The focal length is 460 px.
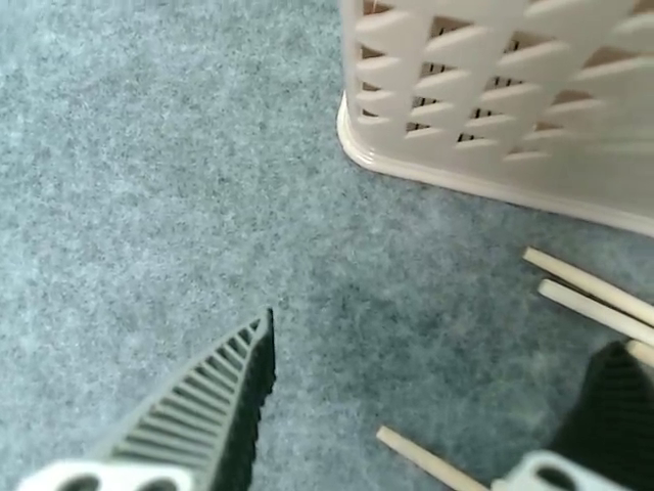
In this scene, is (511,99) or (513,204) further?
(513,204)

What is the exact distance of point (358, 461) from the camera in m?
0.149

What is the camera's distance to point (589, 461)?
0.251 ft

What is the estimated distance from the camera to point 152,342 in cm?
16.0

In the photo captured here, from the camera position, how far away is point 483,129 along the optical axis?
12.3cm

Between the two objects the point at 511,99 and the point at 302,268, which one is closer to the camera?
the point at 511,99

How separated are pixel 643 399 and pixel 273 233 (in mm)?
112

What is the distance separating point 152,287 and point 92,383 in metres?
0.038

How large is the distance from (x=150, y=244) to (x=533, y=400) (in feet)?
0.453

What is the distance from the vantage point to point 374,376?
15.1 centimetres

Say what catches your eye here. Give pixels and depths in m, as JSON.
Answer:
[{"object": "basket", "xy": [491, 114], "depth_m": 0.116}, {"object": "chopsticks", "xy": [595, 284], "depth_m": 0.145}]

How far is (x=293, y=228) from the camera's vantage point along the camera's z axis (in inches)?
6.28

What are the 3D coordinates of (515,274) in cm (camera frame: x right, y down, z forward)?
(6.2, 0.8, 15.0)

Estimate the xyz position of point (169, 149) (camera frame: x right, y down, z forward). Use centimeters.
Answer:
(-5.7, -3.6, 16.8)

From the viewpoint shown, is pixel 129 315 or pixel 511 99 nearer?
pixel 511 99

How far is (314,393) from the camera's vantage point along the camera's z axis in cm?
15.2

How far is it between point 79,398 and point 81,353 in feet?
0.050

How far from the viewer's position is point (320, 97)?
6.48 inches
